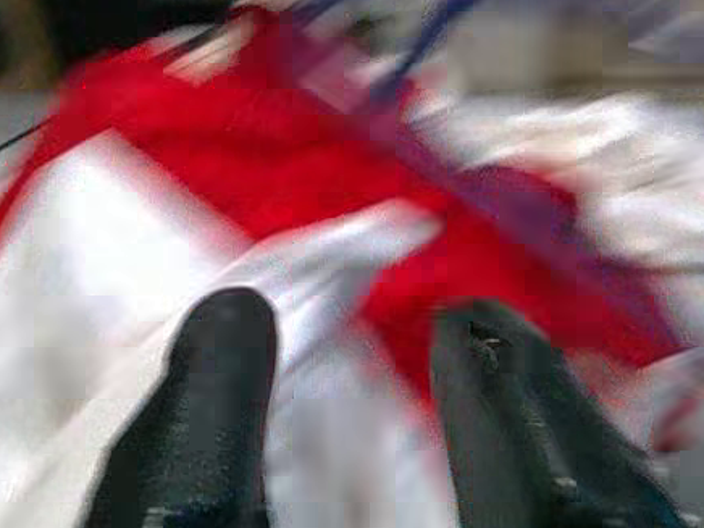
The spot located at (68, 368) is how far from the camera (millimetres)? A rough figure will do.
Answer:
246
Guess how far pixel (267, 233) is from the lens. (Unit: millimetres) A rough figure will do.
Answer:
298
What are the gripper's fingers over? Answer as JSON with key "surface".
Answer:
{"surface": "red and white fabric"}
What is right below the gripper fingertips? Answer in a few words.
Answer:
Red and white cloth
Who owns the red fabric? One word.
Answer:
Unknown
